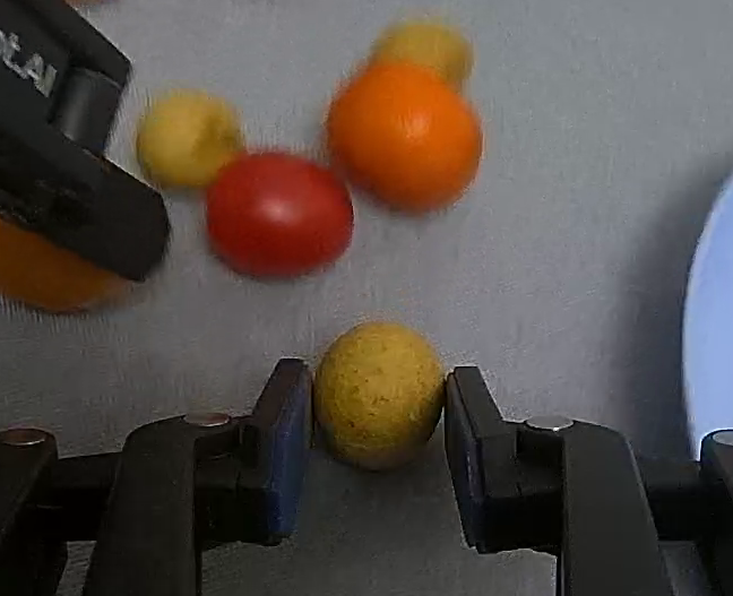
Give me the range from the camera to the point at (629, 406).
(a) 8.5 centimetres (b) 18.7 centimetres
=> (b)
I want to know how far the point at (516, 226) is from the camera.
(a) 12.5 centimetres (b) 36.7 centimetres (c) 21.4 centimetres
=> (c)
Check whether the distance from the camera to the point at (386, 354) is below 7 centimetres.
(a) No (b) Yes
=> (a)
